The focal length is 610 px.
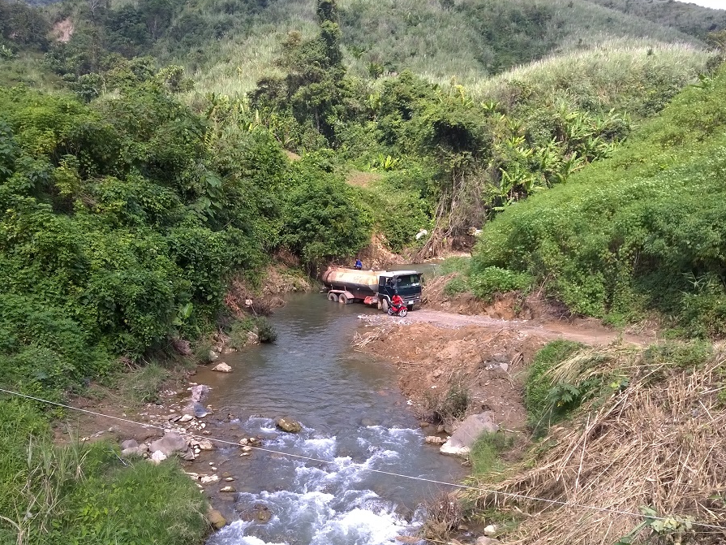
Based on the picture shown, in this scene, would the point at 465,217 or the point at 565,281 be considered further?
the point at 465,217

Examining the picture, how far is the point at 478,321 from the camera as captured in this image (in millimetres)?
19558

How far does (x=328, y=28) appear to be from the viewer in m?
51.3

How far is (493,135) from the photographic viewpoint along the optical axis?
38893 mm

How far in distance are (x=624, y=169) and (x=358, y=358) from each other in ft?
39.6

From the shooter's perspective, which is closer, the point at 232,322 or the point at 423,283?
the point at 232,322

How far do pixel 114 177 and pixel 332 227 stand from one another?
13.6 metres

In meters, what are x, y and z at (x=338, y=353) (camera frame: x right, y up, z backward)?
(-0.75, -2.46, -18.52)

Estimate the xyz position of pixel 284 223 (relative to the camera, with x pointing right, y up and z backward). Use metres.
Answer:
(-3.78, 2.34, -29.07)

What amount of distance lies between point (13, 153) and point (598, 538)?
1443 centimetres

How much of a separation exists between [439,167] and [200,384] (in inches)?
1053

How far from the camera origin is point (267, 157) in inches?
1244

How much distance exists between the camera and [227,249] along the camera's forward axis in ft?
63.4

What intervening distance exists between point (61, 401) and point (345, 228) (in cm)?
2012

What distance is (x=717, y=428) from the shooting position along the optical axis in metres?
7.75

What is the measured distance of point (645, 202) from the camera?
646 inches

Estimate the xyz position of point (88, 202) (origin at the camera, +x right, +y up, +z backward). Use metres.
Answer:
(-7.47, 1.90, -16.36)

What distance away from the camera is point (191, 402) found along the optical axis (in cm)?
1379

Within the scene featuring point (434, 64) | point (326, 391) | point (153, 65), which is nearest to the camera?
point (326, 391)

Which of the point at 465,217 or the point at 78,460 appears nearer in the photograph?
the point at 78,460

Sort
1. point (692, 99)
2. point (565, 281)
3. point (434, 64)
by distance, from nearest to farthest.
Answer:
point (565, 281)
point (692, 99)
point (434, 64)

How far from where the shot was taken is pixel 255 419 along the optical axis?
1321cm

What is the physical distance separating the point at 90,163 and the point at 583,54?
56124 mm
